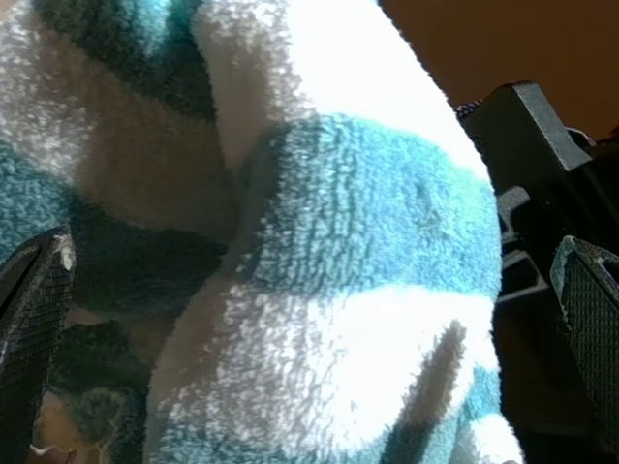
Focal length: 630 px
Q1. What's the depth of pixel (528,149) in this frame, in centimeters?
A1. 24.5 centimeters from the camera.

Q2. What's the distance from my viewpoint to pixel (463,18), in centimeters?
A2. I'd say 74.7 centimeters.

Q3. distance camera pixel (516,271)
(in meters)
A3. It's about 0.240 meters away.

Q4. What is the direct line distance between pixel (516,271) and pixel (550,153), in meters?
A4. I get 0.045 meters.

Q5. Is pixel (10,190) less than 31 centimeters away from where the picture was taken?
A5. yes

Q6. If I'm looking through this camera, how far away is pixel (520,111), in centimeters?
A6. I'd estimate 24.5 centimeters.

